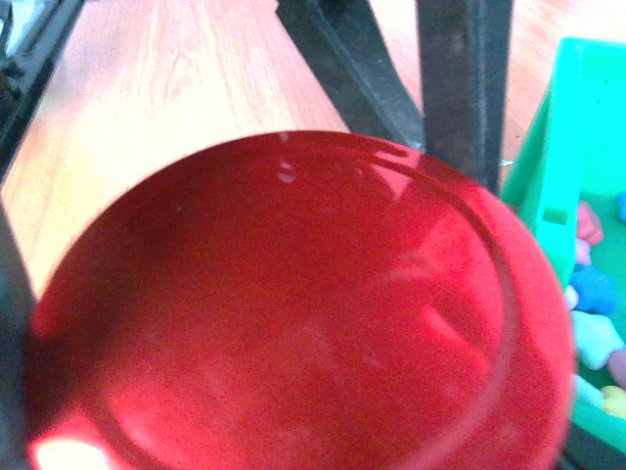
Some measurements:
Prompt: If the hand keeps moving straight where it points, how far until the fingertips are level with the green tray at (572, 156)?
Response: It's 2.1 in.

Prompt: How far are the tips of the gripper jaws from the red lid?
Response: Around 2.1 in to the red lid.

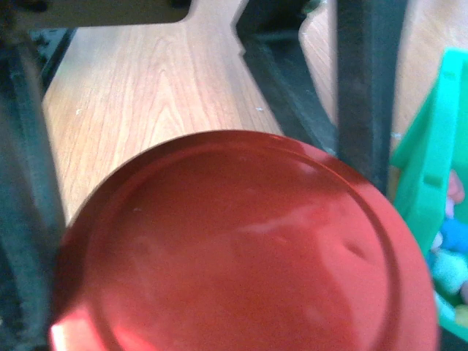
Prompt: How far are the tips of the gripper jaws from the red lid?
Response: Around 1.5 in to the red lid.

